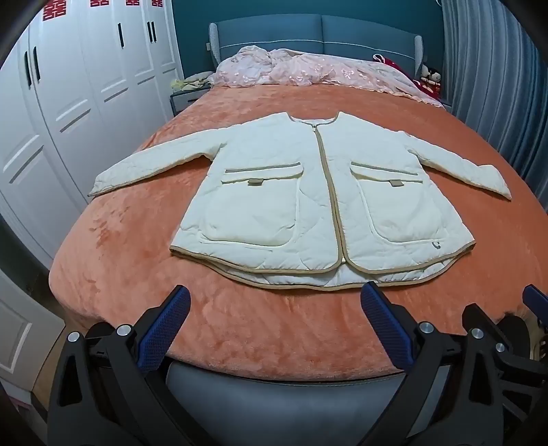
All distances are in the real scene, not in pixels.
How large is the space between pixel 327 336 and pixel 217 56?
202.9cm

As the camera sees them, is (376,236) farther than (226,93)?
No

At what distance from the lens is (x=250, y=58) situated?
1169mm

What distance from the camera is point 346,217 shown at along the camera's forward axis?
0.31m

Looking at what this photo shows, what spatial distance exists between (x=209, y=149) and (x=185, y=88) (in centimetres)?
159.3

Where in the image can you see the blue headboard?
(315, 34)

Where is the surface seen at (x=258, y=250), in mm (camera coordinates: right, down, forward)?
(-20, 36, 278)

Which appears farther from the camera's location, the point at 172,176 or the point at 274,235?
the point at 172,176

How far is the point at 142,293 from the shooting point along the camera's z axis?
9.89 inches

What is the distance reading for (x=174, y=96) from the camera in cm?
152.7

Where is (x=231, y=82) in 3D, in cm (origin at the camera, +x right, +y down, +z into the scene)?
(-28.8, -96.7, 119.8)

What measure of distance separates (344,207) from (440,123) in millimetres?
986

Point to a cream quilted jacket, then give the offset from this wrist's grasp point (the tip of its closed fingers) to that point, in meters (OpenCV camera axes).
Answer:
(308,192), offset (0.060, -0.087, 0.223)

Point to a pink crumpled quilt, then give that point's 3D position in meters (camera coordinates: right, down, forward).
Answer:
(308, 69), at (0.233, -1.023, 1.120)

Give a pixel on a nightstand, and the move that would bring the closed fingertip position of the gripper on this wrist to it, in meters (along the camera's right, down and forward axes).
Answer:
[187,96], offset (-0.773, -1.165, 1.398)

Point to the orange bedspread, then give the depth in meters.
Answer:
[240, 326], 0.229 meters

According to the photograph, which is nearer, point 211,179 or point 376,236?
point 376,236

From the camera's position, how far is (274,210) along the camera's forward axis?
32.4 cm

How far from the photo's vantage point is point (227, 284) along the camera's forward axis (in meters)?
0.27

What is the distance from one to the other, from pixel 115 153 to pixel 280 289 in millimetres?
1410

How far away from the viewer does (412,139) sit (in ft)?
1.62

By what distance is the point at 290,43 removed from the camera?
4.131ft
